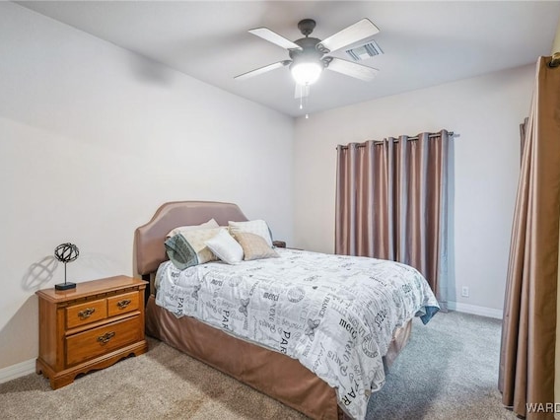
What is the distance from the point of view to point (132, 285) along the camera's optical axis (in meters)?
2.44

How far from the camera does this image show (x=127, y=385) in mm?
2034

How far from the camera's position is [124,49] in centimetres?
280

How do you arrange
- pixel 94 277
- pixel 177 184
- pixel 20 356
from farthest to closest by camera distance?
pixel 177 184
pixel 94 277
pixel 20 356

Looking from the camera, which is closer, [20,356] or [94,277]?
[20,356]

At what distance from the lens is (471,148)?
361cm

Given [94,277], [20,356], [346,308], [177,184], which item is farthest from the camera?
[177,184]

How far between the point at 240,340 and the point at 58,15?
2910mm

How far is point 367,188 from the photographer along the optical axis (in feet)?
13.8

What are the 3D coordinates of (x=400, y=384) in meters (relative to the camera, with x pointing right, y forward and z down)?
(0.87, 2.16, 1.25)

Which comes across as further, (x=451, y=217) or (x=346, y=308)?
(x=451, y=217)

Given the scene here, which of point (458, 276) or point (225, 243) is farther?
point (458, 276)

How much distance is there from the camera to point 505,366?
194 centimetres

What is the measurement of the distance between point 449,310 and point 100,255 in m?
3.97

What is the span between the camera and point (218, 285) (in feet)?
7.53

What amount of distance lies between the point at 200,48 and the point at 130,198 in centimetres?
162

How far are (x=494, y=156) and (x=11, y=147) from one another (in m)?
4.67

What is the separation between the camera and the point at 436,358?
8.33 ft

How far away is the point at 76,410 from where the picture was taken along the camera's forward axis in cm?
177

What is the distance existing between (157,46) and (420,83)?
10.1 ft

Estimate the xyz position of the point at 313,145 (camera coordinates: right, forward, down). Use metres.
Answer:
(0.54, 4.92, -1.08)

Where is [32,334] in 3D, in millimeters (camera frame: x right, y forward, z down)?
(-1939, 2200, 974)

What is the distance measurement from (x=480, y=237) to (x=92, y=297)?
4.07 metres
